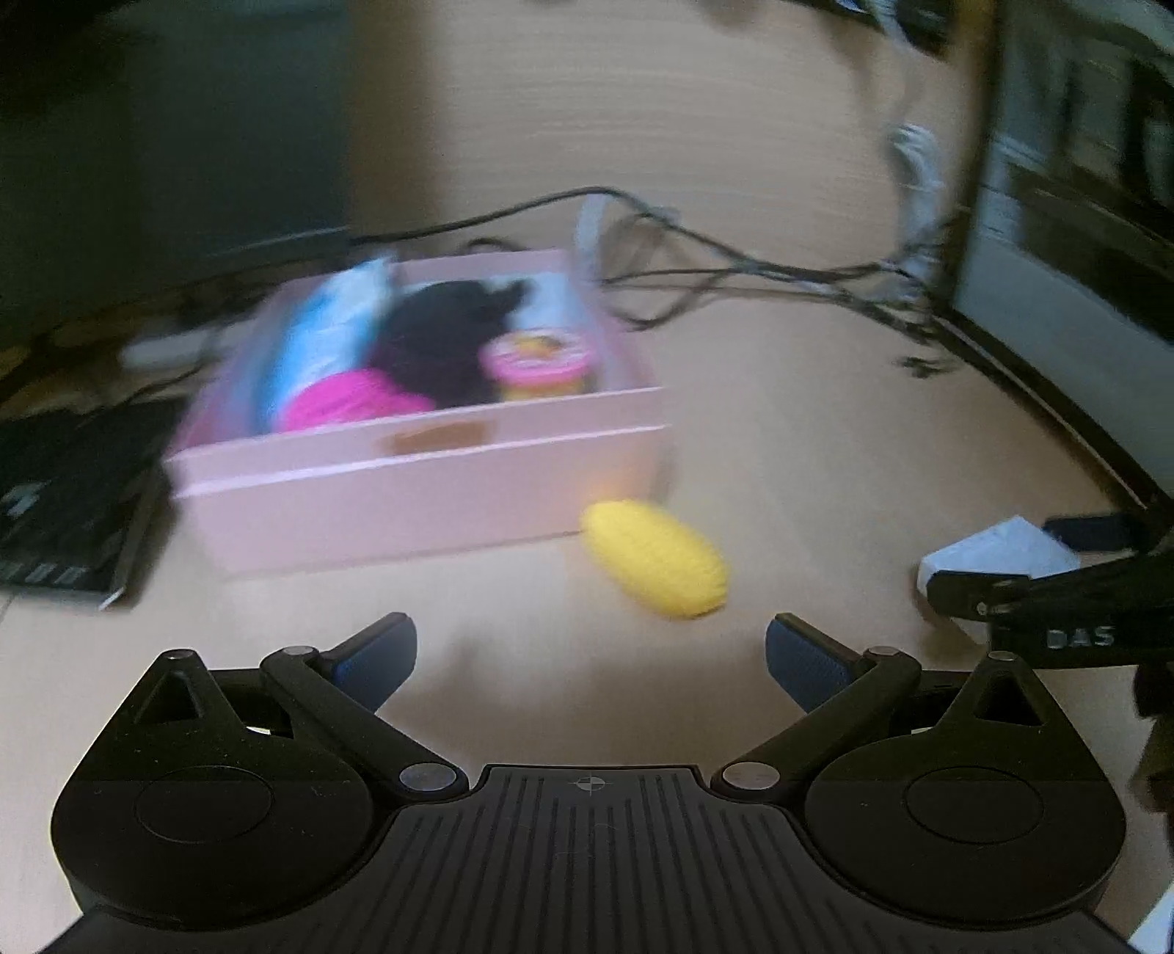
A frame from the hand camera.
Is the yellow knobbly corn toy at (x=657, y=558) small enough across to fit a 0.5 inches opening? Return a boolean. false
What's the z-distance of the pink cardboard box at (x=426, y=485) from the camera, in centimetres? Looks like 19.6 centimetres.
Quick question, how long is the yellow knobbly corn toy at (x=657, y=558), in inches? 2.6 inches end to end.
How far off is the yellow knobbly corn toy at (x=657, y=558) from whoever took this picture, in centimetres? The depth is 19.0 centimetres.
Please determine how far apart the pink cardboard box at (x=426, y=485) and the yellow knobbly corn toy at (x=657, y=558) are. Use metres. Best guess: 0.089 metres.
